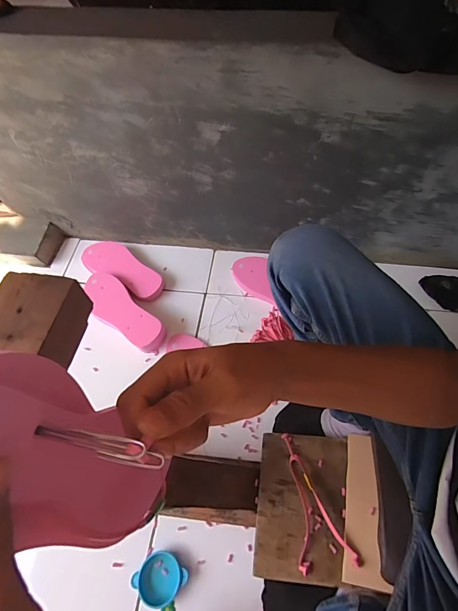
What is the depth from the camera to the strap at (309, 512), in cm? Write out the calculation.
Edges: (282, 433), (358, 567)
Actual size across the view ≈ 24.5 cm
Size in the image = √((358 - 282)² + (567 - 433)²) = 154 px
Focal length ≈ 350 px
Depth = focal length · actual size / size in the image = 350 · 24.5 / 154 = 55.7 cm
